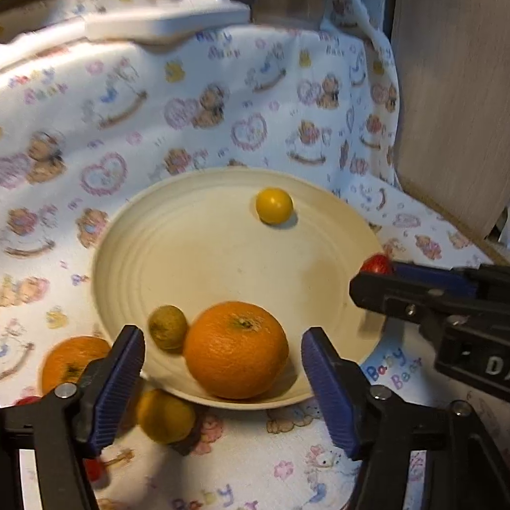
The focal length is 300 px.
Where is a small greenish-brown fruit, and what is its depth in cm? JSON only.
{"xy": [168, 328], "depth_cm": 15.5}
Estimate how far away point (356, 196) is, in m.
0.327
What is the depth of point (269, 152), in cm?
27.0
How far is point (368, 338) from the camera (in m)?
0.150
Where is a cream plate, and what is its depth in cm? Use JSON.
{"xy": [222, 239], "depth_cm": 22.7}
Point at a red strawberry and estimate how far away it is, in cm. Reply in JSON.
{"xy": [377, 264], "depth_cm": 14.1}
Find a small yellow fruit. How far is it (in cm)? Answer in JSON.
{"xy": [274, 206], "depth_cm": 22.7}
